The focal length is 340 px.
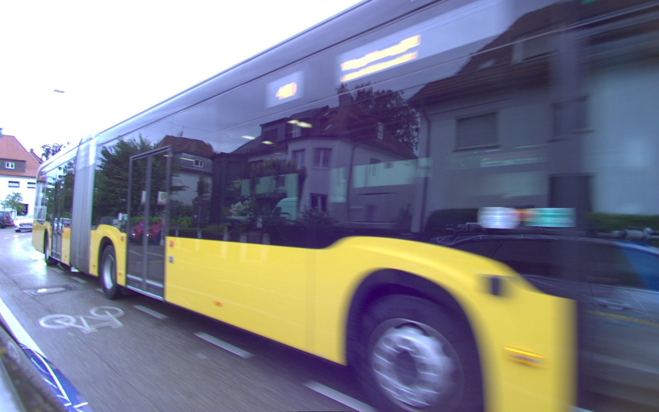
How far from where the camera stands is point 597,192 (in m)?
3.00

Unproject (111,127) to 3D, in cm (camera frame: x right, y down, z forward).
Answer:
(-396, -140, 635)

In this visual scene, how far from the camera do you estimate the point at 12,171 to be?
4598 centimetres

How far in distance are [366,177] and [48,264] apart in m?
11.6

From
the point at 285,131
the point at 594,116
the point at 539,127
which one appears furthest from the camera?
the point at 285,131

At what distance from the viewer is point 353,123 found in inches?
100

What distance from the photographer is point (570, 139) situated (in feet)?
10.5

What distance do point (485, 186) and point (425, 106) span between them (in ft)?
2.01

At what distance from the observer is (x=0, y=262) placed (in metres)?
11.1

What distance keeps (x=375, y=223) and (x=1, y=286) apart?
8.76m

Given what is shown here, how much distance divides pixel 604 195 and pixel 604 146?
42 centimetres

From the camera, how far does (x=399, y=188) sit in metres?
2.20

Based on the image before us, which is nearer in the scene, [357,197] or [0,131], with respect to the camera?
[357,197]

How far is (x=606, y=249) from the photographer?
5.28 feet

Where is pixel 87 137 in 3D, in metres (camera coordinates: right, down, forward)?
(-5.18, -1.43, 7.50)

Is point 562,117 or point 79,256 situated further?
point 79,256

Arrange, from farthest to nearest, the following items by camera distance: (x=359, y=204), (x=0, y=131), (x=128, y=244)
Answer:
(x=0, y=131)
(x=128, y=244)
(x=359, y=204)

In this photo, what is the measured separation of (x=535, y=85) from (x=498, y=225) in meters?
0.73

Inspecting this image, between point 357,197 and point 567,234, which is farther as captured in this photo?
point 357,197

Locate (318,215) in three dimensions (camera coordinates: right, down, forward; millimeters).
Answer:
(-48, 79, 2576)

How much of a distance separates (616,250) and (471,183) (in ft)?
2.33

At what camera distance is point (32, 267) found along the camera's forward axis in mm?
9987

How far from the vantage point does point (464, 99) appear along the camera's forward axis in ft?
6.08
